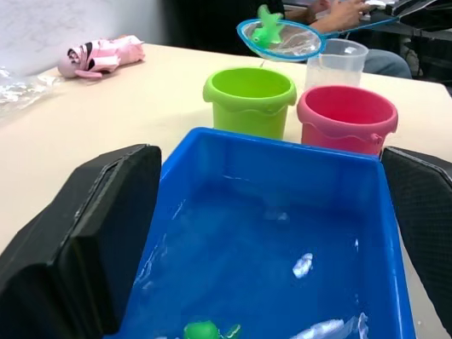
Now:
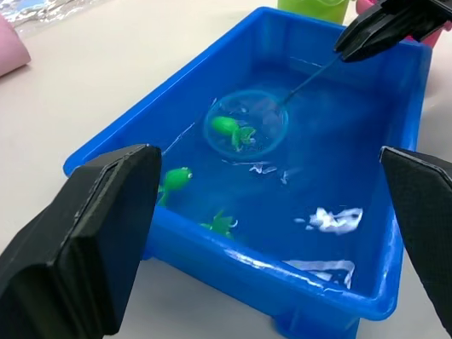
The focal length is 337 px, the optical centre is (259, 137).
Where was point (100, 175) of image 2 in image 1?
on the gripper
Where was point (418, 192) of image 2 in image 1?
on the gripper
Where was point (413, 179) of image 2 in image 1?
on the gripper
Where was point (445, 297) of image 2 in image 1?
on the gripper
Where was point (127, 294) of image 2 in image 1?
on the gripper
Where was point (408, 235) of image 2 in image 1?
on the gripper
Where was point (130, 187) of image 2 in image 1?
on the gripper
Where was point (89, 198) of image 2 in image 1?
on the gripper
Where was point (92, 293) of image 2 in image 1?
on the gripper
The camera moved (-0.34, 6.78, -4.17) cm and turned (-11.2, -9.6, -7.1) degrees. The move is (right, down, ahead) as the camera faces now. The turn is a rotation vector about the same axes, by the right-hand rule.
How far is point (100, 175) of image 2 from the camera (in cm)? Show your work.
Same point in image 1: it moves with the camera, so can't triangulate
Depth by eye: about 7.1 cm
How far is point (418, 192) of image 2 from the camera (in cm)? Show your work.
Same point in image 1: it moves with the camera, so can't triangulate
Depth by eye: about 8.0 cm
